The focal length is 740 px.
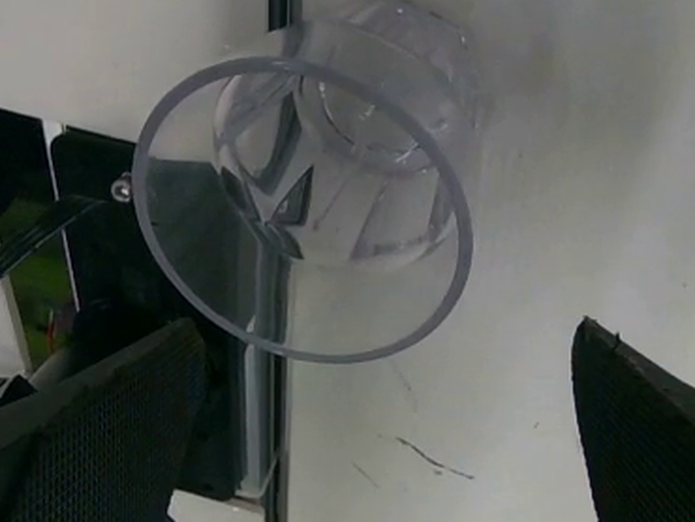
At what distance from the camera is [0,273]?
0.742 ft

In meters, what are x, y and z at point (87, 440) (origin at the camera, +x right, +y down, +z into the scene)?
(-0.034, 0.023, 0.100)

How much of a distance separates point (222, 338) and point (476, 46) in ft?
0.548

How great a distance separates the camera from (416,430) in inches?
13.09

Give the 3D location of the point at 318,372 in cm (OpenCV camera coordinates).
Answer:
(-1.2, 4.9, 32.9)

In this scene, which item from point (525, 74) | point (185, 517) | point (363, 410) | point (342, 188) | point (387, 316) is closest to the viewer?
point (525, 74)

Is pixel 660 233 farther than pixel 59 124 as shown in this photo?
No

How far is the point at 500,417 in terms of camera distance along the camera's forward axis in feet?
1.027

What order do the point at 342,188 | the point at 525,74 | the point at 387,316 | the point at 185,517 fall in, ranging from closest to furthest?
the point at 525,74, the point at 342,188, the point at 387,316, the point at 185,517

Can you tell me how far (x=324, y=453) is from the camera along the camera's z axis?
360 millimetres

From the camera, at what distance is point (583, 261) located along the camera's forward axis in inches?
10.19

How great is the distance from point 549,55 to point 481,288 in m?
0.094

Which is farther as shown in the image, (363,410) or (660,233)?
(363,410)

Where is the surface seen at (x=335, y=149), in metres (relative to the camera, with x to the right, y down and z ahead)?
(-0.004, -0.038, 0.252)

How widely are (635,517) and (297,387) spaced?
0.247 m

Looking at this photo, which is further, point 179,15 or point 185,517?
point 185,517

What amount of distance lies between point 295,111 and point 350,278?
75 millimetres

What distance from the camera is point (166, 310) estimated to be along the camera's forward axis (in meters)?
0.311

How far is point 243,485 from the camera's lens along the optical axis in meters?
0.385

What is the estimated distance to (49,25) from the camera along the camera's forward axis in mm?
260

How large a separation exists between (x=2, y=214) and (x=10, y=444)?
0.259 metres

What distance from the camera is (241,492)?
1.276ft

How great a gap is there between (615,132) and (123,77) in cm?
16.9
